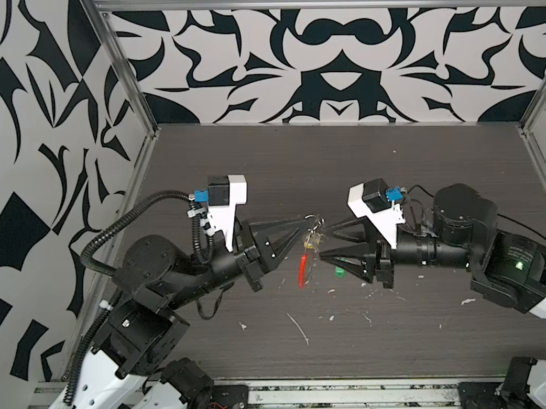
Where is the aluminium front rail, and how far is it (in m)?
(315, 402), 0.761 m
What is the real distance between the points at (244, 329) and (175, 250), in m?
0.473
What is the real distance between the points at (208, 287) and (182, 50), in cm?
78.2
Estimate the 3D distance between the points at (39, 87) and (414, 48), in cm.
88.2
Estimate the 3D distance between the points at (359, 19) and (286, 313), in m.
0.728
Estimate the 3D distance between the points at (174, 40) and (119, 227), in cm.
79.8
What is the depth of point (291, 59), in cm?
110.7
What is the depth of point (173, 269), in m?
0.441
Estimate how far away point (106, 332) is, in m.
0.468
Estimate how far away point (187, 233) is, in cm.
47.6
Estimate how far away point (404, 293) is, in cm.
89.8
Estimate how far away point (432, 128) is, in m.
1.236
